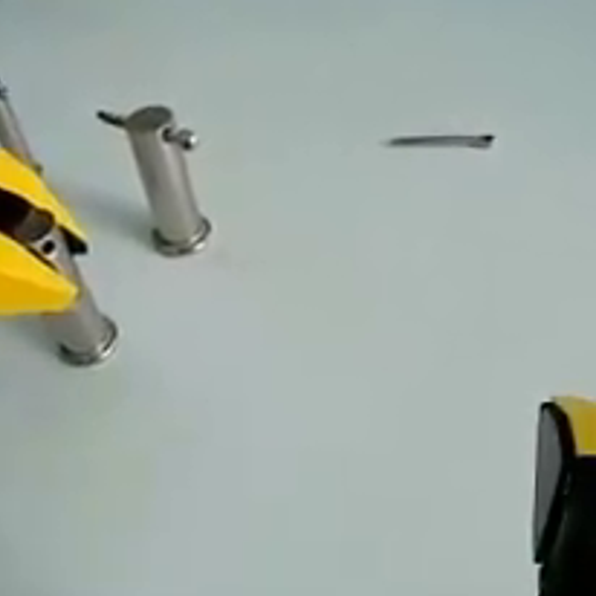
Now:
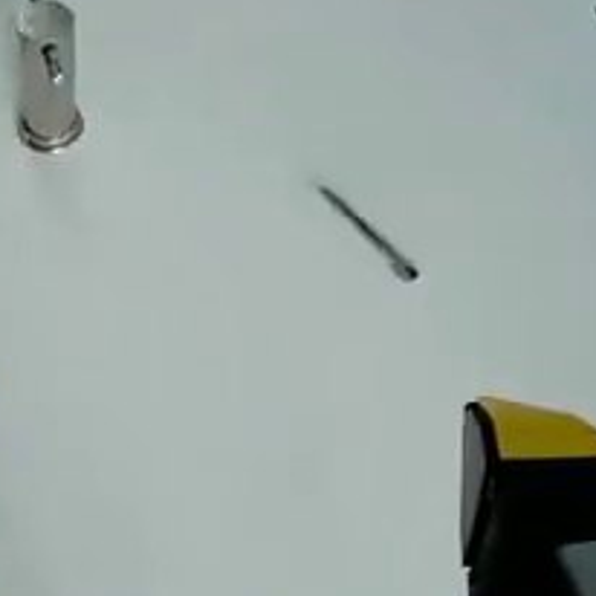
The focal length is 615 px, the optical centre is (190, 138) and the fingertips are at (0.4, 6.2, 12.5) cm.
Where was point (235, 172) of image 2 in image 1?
[333, 171]
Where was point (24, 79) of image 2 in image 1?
[149, 195]
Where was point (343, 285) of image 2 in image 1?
[462, 182]
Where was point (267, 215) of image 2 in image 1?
[378, 176]
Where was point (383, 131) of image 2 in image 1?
[394, 92]
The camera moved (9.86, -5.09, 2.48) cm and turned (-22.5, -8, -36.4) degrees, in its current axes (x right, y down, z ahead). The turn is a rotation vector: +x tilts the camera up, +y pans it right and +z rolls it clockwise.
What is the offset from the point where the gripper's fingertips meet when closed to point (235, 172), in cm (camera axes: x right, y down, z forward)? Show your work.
In image 1: (333, 171)
Lens distortion: small
Without the rotation = (333, 171) rotated by (22.5, 8, 36.4) degrees = (454, 50)
Disparity in x = 454 - 235 = 219 px
Pixels from centre = 454 - 190 = 264 px
Depth = (focal length × move right - pixels from centre × move ahead) / disparity = (615 × 9.86 - 264 × 2.48) / 219 = (6063.9 - 654.72) / 219 = 5409.18 / 219 = 24.7 cm
Right of the camera = (x - centre x) × depth / focal length = (235 - 190) × 24.7 / 615 = 1.8 cm
Down from the camera = (y - centre y) × depth / focal length = (172 - 138) × 24.7 / 615 = 1.4 cm
From the fingertips = (right, down, depth) - fingertips = (1.8, 1.4, 24.7) - (0.4, 6.2, 12.5) = (1.4, -4.8, 12.2) cm
Would closing now pinch that exact spot? no
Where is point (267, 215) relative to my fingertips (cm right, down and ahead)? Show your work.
In image 1: (378, 176)
Lens distortion: small
Without the rotation = (378, 176) rotated by (22.5, 8, 36.4) degrees = (488, 83)
Disparity in x = 488 - 267 = 221 px
Pixels from centre = 488 - 190 = 298 px
Depth = (focal length × move right - pixels from centre × move ahead) / disparity = (615 × 9.86 - 298 × 2.48) / 221 = (6063.9 - 739.04) / 221 = 5324.86 / 221 = 24.1 cm
Right of the camera = (x - centre x) × depth / focal length = (267 - 190) × 24.1 / 615 = 3.0 cm
Down from the camera = (y - centre y) × depth / focal length = (215 - 138) × 24.1 / 615 = 3.0 cm
From the fingertips = (right, down, depth) - fingertips = (3.0, 3.0, 24.1) - (0.4, 6.2, 12.5) = (2.6, -3.2, 11.6) cm
Would closing now pinch that exact spot? no
